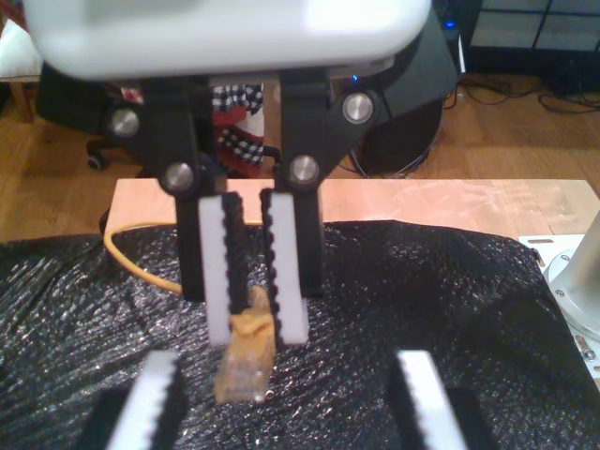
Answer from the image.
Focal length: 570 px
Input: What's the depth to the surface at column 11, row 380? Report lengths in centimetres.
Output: 39.5 centimetres
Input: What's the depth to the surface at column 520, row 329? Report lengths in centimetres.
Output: 46.1 centimetres
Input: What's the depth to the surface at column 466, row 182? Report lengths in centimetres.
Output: 73.9 centimetres
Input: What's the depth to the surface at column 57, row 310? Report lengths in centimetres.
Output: 43.7 centimetres
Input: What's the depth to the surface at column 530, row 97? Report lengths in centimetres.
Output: 246.1 centimetres
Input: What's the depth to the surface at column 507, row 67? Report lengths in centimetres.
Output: 255.2 centimetres
